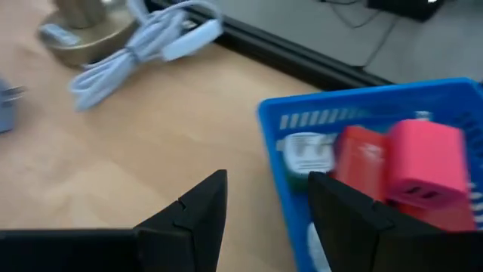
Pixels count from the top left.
distance from fingertips to the pink plug ... 83 millimeters
offset from gripper axis to the red charger at [361, 143] ... Right by 59 millimeters / up by 3 millimeters
estimated depth of the red charger at [361, 143] ... 142 millimeters
